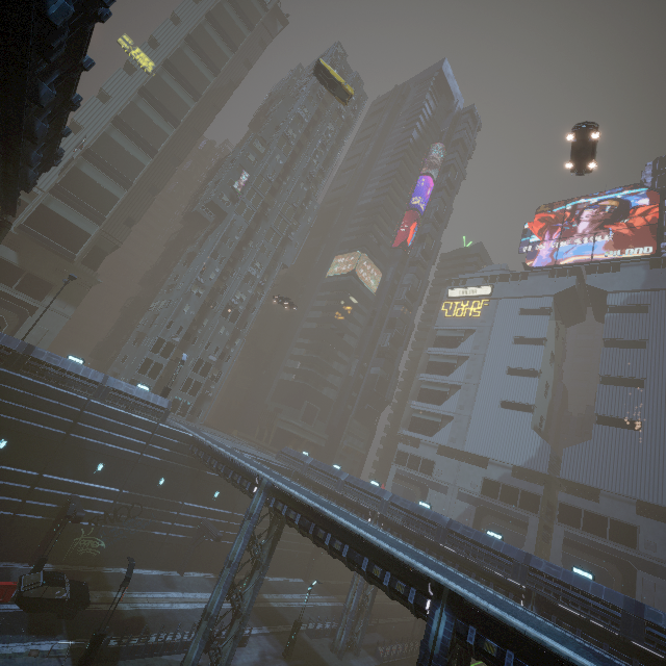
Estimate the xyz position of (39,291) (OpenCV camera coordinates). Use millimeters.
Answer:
(-34871, -4876, 39500)

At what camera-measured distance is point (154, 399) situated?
31.1 metres

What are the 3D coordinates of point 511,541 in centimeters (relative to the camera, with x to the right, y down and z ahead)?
(2439, 2851, 4550)

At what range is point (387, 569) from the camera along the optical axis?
53.8ft

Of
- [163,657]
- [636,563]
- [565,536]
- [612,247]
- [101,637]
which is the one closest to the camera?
[101,637]

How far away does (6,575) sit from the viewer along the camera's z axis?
22484 millimetres

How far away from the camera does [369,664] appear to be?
3006 cm

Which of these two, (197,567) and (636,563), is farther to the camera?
(636,563)

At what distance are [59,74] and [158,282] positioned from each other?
51.4 metres

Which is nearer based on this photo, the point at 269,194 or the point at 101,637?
the point at 101,637

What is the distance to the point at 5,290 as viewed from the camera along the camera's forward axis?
37375 mm

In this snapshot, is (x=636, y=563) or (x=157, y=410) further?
(x=636, y=563)

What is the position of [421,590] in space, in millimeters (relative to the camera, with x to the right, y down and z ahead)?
(3985, 11535, 14914)

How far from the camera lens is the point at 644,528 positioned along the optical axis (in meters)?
38.6

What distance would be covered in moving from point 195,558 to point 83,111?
5424cm

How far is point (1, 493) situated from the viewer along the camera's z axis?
77.2ft

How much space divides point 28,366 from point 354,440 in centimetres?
5394

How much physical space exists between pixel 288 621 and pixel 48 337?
4109 centimetres

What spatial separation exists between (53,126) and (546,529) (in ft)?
219

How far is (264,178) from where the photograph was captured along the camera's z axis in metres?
54.2

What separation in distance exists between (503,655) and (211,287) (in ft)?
160

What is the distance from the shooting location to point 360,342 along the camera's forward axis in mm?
72250

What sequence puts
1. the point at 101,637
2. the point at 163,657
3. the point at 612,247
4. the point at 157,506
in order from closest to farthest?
the point at 101,637 < the point at 163,657 < the point at 157,506 < the point at 612,247
